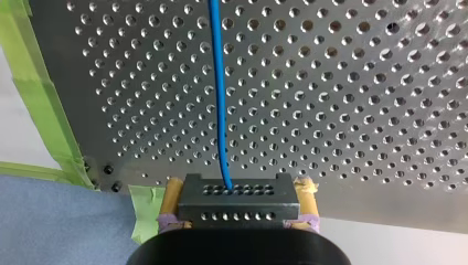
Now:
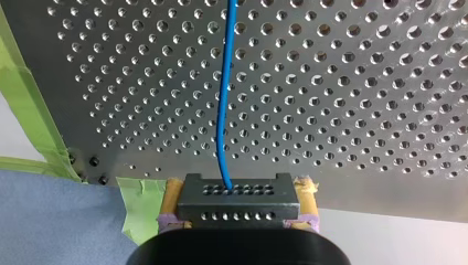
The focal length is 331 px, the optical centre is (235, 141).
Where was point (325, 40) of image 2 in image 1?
[332, 60]
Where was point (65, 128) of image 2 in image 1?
[83, 138]
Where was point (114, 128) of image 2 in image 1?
[129, 138]
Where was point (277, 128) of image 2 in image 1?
[285, 141]
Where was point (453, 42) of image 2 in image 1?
[450, 64]
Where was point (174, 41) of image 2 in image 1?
[192, 59]
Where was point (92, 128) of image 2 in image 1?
[108, 138]
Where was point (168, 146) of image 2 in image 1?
[180, 156]
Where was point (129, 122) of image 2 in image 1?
[144, 132]
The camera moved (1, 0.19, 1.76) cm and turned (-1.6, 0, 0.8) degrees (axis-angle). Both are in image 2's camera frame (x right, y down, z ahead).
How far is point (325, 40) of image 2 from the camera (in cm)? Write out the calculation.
Match in image 1: (332, 60)
Lens distortion: small
Corrected for the turn = (332, 60) rotated by (1.6, 0, -0.8) degrees = (331, 49)
Disparity in y = 49 - 40 = 9 px, too small to triangulate
Depth by eye ~ 24.2 cm
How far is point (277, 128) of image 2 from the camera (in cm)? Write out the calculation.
Match in image 1: (285, 141)
Lens distortion: small
Corrected for the turn = (285, 141) rotated by (1.6, 0, -0.8) degrees = (285, 131)
Disparity in x = 285 - 277 = 8 px, too small to triangulate
Depth by eye ~ 30.4 cm
